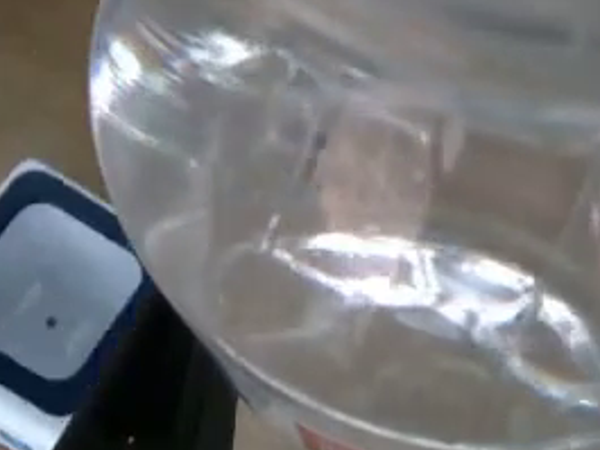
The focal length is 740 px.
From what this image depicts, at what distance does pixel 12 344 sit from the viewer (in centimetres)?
37.1

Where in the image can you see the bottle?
(512, 179)

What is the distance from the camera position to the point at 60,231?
405 mm

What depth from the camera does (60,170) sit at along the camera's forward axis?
42.2 cm

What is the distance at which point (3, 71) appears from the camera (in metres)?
0.443

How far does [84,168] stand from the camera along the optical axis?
42.7 cm

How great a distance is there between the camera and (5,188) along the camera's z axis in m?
0.405

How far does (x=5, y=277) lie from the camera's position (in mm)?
385
